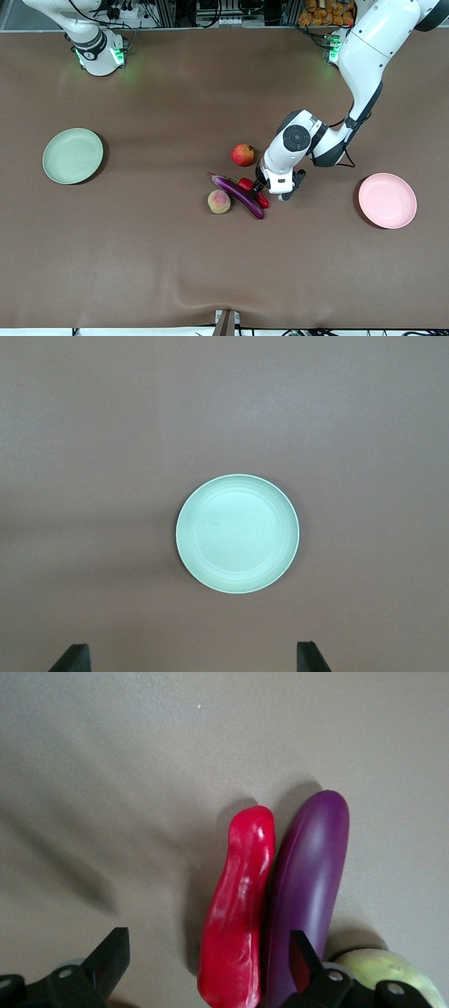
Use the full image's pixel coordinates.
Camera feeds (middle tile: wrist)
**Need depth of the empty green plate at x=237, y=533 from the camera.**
I'd say 66.0 centimeters.

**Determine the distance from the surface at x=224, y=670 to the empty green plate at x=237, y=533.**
Straight line: 29.4 centimeters.

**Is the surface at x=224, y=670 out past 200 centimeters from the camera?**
No.

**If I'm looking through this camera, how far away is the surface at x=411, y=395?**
62.7 centimeters or so.

